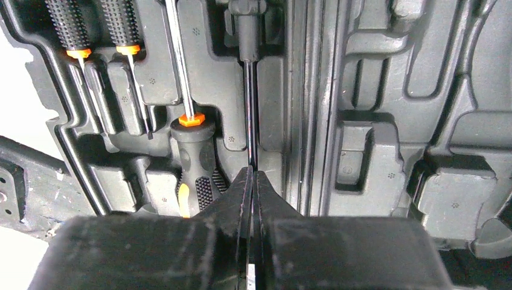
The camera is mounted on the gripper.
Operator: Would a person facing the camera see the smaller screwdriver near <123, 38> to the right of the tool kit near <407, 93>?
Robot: yes
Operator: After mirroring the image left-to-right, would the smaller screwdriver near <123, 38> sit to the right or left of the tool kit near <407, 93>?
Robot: right
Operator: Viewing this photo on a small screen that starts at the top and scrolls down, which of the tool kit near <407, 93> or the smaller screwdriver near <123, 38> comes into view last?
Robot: the tool kit
